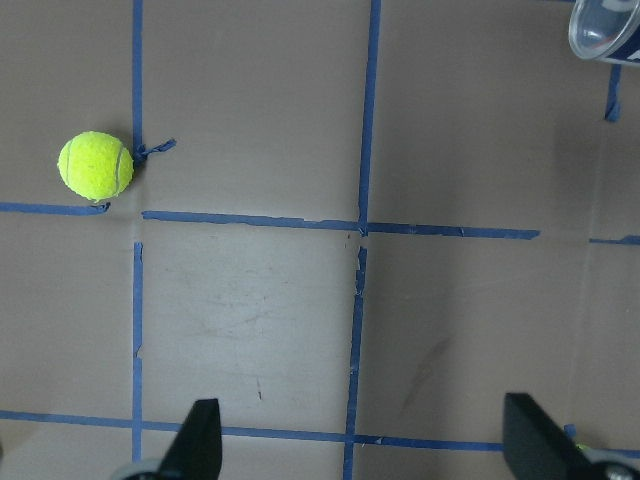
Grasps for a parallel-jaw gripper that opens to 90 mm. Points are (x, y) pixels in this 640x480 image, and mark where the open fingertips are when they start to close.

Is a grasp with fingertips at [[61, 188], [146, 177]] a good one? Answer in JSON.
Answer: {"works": true}

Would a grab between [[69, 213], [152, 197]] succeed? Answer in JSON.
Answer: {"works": false, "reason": "slips"}

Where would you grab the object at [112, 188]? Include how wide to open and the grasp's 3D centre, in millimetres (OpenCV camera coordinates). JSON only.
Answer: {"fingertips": [[100, 122], [101, 209]], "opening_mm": 86, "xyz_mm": [-220, -72, 456]}

